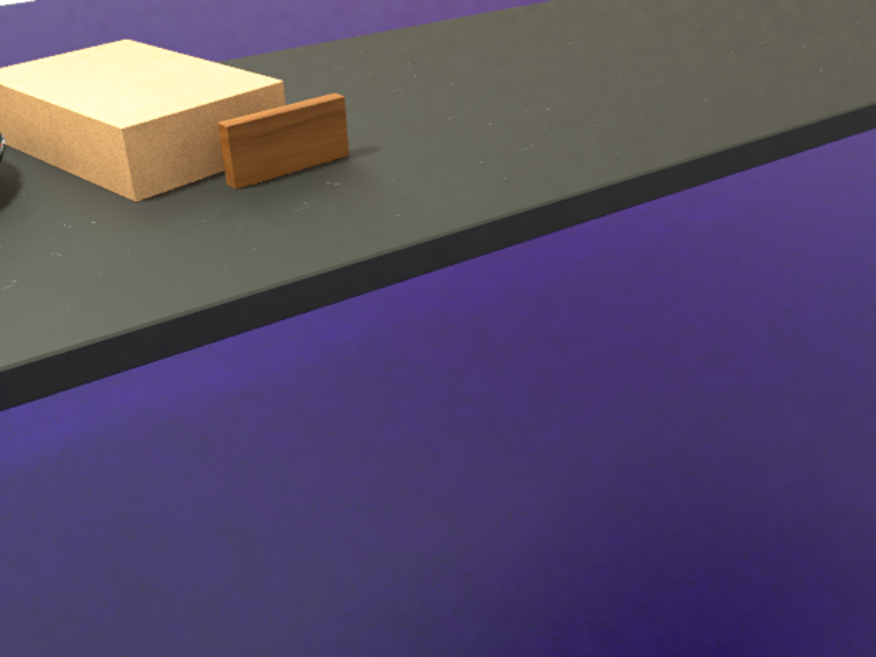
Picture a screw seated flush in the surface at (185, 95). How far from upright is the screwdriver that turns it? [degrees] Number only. 0
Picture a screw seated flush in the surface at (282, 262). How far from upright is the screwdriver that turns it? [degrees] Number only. 0
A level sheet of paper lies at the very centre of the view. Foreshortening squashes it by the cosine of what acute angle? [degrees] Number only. 60
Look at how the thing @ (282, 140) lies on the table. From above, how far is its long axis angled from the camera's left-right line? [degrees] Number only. 40
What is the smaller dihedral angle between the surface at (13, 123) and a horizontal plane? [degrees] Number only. 90
